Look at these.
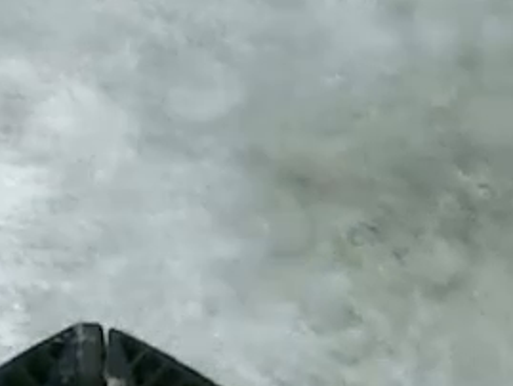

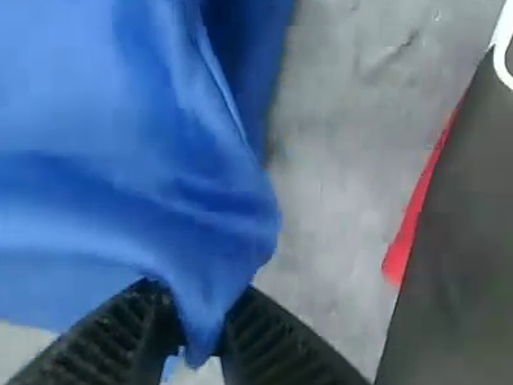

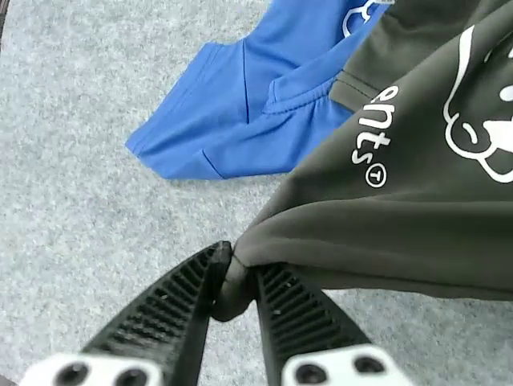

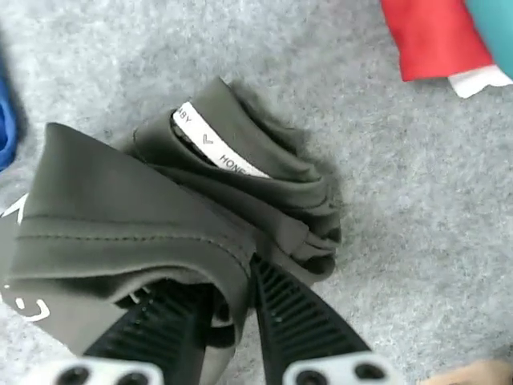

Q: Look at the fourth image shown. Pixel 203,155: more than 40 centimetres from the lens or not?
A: No.
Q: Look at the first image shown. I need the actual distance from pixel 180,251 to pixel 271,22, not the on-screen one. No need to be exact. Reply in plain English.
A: Approximately 5 centimetres.
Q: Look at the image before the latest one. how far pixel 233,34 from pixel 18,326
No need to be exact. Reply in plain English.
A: About 31 centimetres apart.
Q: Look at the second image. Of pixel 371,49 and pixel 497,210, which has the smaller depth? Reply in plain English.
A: Pixel 497,210 is closer.
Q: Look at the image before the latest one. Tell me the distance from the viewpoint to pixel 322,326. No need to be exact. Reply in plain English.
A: Approximately 9 centimetres.
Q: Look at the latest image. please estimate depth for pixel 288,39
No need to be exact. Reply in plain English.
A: 16 centimetres, roughly.
